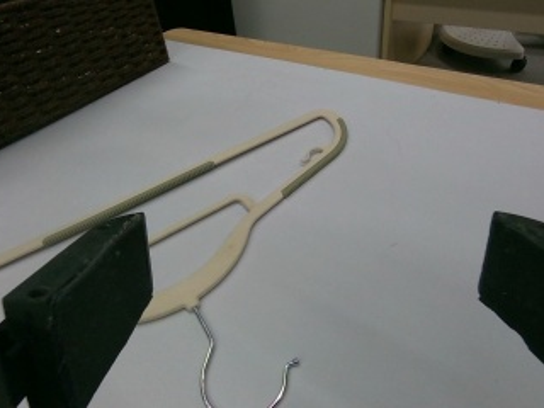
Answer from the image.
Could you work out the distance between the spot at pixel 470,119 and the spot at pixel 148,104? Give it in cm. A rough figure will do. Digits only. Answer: 35
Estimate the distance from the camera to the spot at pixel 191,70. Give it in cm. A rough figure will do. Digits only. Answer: 50
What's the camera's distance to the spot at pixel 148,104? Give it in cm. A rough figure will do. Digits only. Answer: 44
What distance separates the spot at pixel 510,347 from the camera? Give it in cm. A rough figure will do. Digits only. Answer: 19
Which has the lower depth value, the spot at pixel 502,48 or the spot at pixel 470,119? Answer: spot at pixel 470,119
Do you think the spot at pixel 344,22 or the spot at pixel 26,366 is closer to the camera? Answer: spot at pixel 26,366
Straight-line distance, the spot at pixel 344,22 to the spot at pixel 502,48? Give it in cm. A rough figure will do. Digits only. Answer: 69
